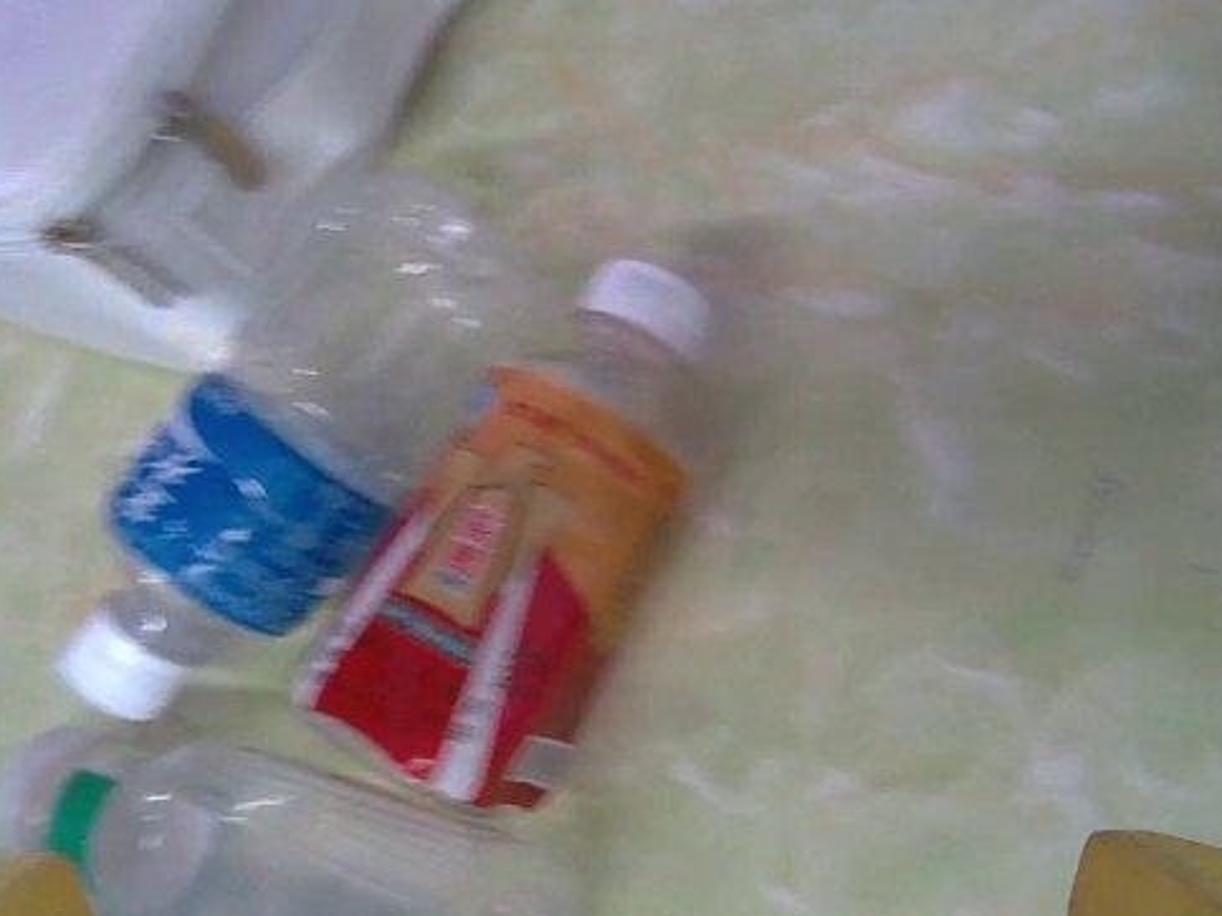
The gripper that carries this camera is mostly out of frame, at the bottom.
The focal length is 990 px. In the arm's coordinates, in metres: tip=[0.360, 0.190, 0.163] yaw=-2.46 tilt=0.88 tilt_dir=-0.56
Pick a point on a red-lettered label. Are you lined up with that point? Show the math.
Red-lettered label: at (464, 651)
Spot straight below the gripper: (824, 893)
Error right in the picture ≈ -0.061 m
Error up in the picture ≈ 0.049 m
Picture right, in the arm's axes = (cos(yaw), sin(yaw)) = (cos(-2.46), sin(-2.46)) = (-0.777, -0.630)
Picture up, in the arm's axes = (-sin(yaw), cos(yaw)) = (0.630, -0.777)
Move = error right × picture right + error up × picture up = -0.061 × (-0.777, -0.630) + 0.049 × (0.630, -0.777) = (0.078, 0.000) m
Target = tip + move = (0.360, 0.190) + (0.078, 0.000) = (0.438, 0.190) m
Length of the move = √(0.078² + 0.000²) = 0.078 m
Lined up (within 0.02 m)? 0.078 ≥ 0.02, so no
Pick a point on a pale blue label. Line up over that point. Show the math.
Pale blue label: at (223, 507)
Spot straight below the gripper: (824, 893)
Error right in the picture ≈ -0.125 m
Error up in the picture ≈ 0.091 m
Picture right, in the arm's axes = (cos(yaw), sin(yaw)) = (cos(-2.46), sin(-2.46)) = (-0.777, -0.630)
Picture up, in the arm's axes = (-sin(yaw), cos(yaw)) = (0.630, -0.777)
Move = error right × picture right + error up × picture up = -0.125 × (-0.777, -0.630) + 0.091 × (0.630, -0.777) = (0.154, 0.008) m
Target = tip + move = (0.360, 0.190) + (0.154, 0.008) = (0.514, 0.198) m
Length of the move = √(0.154² + 0.008²) = 0.154 m
Already lined up (within 0.02 m)? 0.154 ≥ 0.02, so no
